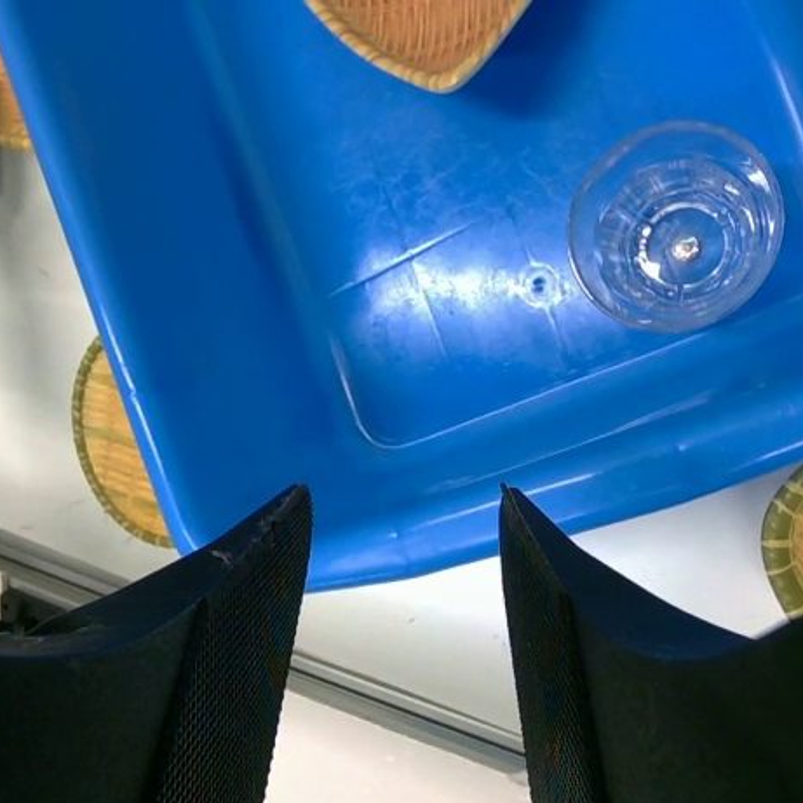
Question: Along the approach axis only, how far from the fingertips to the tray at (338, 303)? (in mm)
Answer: 259 millimeters

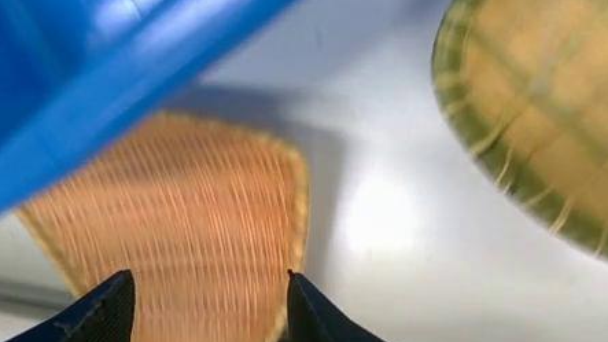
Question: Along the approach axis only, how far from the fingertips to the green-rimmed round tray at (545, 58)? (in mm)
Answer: 135 millimeters

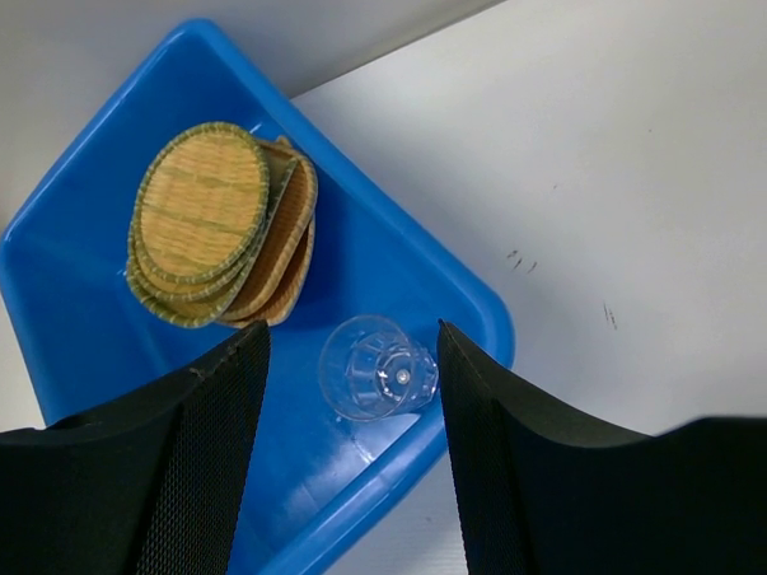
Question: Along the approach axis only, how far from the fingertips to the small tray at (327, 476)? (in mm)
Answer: 72 millimeters

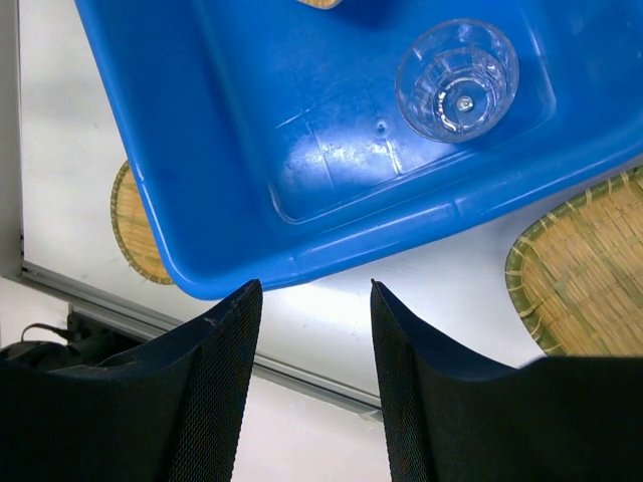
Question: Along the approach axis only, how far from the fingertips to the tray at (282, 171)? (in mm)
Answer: 257 millimeters

